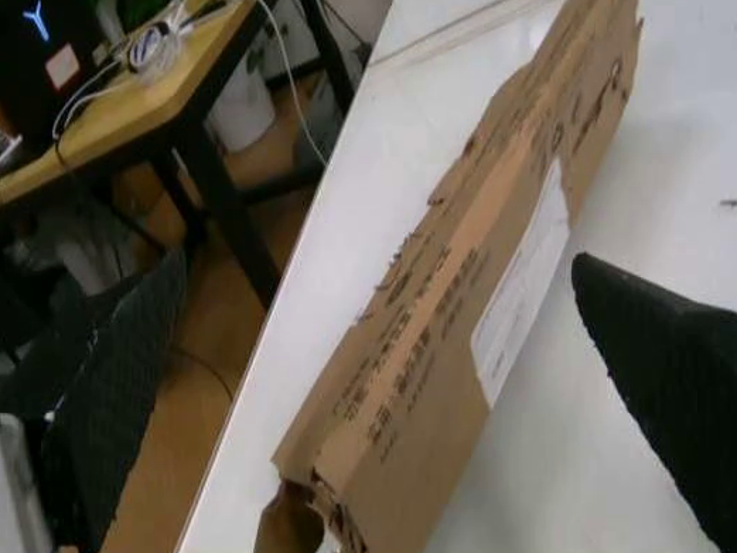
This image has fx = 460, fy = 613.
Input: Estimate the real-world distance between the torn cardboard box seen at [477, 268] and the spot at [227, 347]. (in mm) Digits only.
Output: 1548
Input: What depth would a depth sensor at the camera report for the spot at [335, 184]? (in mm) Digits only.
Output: 328
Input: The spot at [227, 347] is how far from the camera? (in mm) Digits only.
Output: 1580
